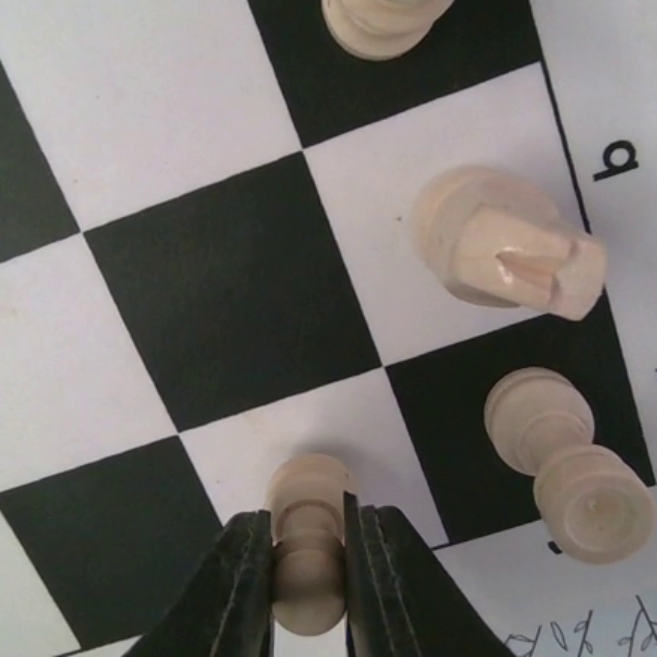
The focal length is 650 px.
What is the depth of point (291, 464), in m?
0.110
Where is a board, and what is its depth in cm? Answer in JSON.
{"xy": [56, 292], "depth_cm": 10.4}
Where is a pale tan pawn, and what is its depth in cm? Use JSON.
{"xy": [593, 499], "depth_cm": 7.8}
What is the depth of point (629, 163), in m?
0.096
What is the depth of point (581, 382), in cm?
10.7
